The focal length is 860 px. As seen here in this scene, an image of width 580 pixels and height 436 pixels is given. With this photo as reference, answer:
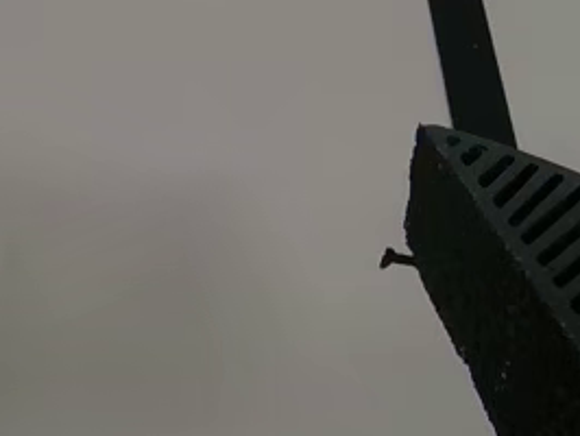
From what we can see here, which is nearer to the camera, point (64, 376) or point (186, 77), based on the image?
point (64, 376)

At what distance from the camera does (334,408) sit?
28.5 cm

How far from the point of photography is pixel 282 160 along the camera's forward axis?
0.337 meters

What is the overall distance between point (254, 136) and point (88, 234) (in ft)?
0.256

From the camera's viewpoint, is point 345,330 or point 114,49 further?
point 114,49

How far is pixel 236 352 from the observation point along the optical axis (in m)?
0.291

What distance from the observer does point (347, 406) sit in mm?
285

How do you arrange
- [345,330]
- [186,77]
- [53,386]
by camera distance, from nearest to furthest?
[53,386], [345,330], [186,77]

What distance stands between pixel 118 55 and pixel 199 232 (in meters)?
0.095

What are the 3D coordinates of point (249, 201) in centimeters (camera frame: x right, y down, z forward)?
(-1.6, -0.6, 32.5)

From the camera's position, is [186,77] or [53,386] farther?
[186,77]

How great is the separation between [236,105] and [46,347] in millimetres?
126

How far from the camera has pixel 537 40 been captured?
0.387 meters

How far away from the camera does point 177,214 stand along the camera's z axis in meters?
0.319

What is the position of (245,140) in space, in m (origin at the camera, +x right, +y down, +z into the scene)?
(-0.018, -0.031, 0.341)

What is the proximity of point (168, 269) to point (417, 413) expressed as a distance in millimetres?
97

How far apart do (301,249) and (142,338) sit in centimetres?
6.7

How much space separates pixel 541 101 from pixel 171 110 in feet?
0.504

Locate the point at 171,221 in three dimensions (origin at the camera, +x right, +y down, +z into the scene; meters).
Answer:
(-0.044, 0.001, 0.317)

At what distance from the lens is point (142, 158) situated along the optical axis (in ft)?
1.085

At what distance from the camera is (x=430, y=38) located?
0.382 meters

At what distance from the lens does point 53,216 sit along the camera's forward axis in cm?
31.2

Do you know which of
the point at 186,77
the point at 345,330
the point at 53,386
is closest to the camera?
the point at 53,386
